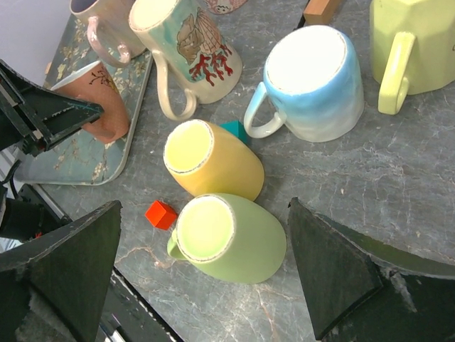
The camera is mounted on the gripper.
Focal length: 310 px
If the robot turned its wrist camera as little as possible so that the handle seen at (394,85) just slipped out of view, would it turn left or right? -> left
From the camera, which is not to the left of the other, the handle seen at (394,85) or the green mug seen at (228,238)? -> the handle
